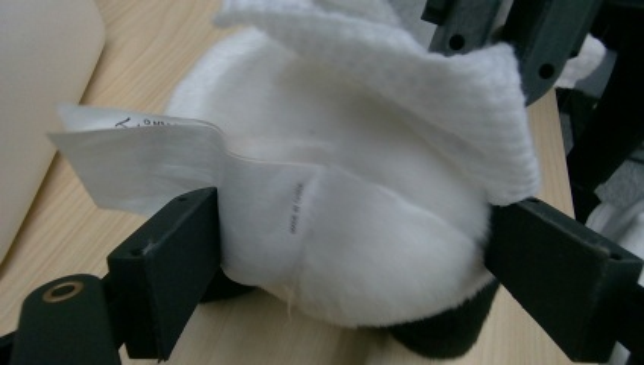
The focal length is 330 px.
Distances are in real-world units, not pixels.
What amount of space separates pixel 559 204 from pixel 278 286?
217 mm

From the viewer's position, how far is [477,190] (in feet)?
0.27

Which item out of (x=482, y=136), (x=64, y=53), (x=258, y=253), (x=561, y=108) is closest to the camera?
(x=482, y=136)

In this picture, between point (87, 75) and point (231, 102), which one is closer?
point (231, 102)

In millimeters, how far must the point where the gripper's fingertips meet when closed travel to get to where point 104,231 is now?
156

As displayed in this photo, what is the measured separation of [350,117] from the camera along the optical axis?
82mm

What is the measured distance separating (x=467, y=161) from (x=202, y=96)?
7.5 cm

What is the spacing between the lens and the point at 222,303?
17.2 cm

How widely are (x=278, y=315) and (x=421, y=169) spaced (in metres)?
0.12

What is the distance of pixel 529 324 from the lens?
0.18 metres

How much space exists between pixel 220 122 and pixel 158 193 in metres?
0.03

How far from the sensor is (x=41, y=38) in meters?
0.19

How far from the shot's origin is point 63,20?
212mm

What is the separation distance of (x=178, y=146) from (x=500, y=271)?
91mm

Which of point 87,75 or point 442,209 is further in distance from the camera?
point 87,75

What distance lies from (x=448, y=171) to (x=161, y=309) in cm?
6.9

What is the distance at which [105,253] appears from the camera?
0.594 ft

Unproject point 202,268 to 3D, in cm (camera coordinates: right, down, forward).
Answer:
(-3.0, 2.1, 8.1)

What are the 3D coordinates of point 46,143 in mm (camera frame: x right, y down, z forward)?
(-164, -23, 195)

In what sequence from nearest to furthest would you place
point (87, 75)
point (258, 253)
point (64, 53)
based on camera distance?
point (258, 253), point (64, 53), point (87, 75)

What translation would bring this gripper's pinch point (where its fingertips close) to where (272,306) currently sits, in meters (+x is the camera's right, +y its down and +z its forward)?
(-0.036, 0.057, 0.059)

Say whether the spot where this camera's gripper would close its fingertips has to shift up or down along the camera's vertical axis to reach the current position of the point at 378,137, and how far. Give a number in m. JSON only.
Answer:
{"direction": "up", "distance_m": 0.018}

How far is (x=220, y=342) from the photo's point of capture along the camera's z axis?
16.1 cm

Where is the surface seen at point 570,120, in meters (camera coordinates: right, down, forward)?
(0.953, -0.237, 1.256)

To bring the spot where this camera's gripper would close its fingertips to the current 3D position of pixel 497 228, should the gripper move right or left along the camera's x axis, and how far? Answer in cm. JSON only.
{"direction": "right", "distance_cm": 3.4}

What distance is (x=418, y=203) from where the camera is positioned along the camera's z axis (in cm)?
8.0
